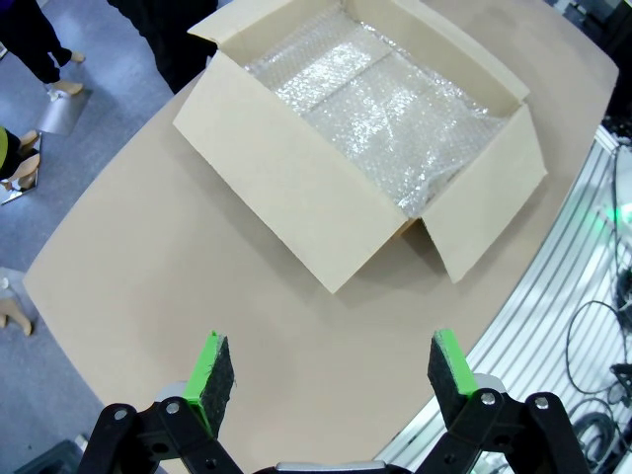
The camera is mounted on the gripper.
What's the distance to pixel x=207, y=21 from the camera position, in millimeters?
approx. 486 millimeters
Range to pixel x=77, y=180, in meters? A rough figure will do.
approx. 1.46 meters
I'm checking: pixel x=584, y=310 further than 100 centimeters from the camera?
no
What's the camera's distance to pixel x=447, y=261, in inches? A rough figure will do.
approx. 16 inches
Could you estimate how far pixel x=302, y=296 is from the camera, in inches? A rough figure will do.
approx. 18 inches
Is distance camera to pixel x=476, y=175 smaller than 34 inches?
yes
